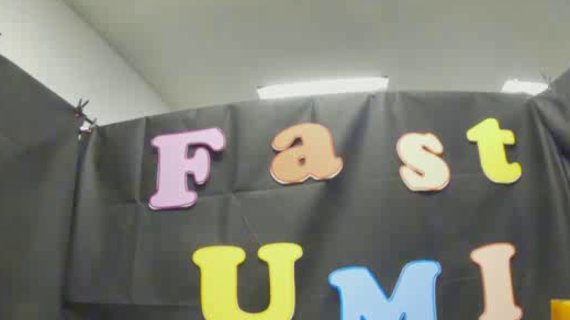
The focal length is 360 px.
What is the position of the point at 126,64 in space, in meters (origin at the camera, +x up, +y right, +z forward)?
(1.106, -1.439, 2.992)

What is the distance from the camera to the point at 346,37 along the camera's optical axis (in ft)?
9.560

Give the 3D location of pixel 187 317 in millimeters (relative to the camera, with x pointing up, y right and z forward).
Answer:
(-567, -312, 984)

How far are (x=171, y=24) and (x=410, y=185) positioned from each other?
98.81 inches

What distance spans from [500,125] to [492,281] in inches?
29.51

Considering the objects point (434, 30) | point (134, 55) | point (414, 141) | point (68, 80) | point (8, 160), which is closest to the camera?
point (8, 160)

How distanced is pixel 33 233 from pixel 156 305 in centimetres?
52.6

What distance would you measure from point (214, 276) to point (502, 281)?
1.000 metres

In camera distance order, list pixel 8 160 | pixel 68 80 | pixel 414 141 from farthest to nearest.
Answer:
pixel 68 80 → pixel 414 141 → pixel 8 160

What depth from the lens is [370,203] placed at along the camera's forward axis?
118.1 centimetres

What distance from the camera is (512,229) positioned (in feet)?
3.516

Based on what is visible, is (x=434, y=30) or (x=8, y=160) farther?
(x=434, y=30)

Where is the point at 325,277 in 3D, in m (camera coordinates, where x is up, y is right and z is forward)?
(-0.422, 0.136, 1.057)

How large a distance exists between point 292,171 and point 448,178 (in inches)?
22.87

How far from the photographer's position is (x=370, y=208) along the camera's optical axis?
1.171 meters

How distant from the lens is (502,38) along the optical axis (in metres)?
2.560

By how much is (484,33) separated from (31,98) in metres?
3.250

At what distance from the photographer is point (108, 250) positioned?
110.8 cm

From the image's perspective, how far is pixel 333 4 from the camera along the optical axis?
100.97 inches

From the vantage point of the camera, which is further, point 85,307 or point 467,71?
point 467,71

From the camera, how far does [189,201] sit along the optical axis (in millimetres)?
1231

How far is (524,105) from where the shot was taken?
1.364 m

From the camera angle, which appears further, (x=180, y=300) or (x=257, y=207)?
(x=257, y=207)
